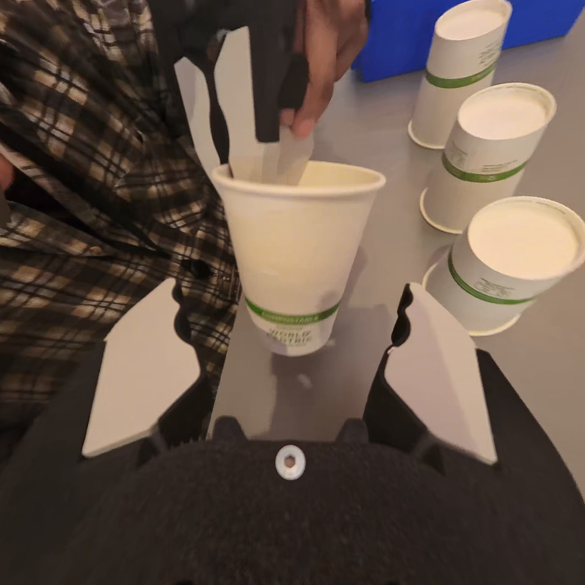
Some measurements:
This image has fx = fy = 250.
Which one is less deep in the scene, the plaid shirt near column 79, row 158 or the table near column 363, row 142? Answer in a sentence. Weighing the plaid shirt near column 79, row 158 against the table near column 363, row 142 for camera distance, the nearer is the plaid shirt.
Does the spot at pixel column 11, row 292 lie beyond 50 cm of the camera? No
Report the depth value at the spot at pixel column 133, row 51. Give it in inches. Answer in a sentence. From where the picture was taken, the spot at pixel column 133, row 51 is about 11.7 in away.
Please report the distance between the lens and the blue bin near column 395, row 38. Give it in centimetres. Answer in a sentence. The distance from the camera to the blue bin near column 395, row 38 is 35.3 cm.
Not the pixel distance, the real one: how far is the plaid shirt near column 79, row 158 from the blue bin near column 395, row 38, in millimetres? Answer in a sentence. The estimated distance from the blue bin near column 395, row 38 to the plaid shirt near column 79, row 158 is 452 mm.
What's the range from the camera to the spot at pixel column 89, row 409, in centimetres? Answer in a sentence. The camera sees the spot at pixel column 89, row 409 at a depth of 6.1 cm.
